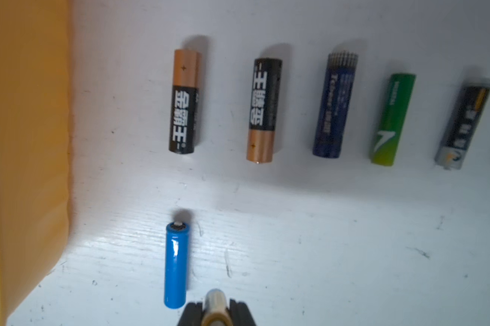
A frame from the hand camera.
**From this photo, how wide is the slim multi-coloured battery @ x=342, y=60?
a: 12 millimetres
b: 26 millimetres**
a

**Identify the one closer to the camera: the blue battery @ x=178, y=230 or the slim multi-coloured battery @ x=342, y=60.
a: the slim multi-coloured battery
b: the blue battery**
a

**Tell me how far into the scene the grey slim battery @ x=477, y=88 sits, measured from the camera.
a: 177 millimetres
b: 266 millimetres
c: 118 millimetres**
c

